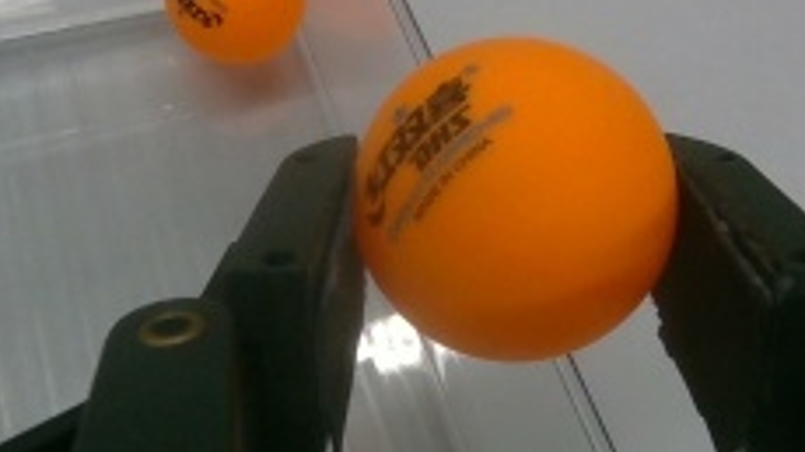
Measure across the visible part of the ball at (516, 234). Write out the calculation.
True size ≈ 3.4 cm
Edges: (516, 40), (516, 359)
Size in pixels = 359 - 40 = 319 px
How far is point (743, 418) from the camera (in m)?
0.07
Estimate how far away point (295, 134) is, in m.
0.23
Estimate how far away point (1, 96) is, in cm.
22.2
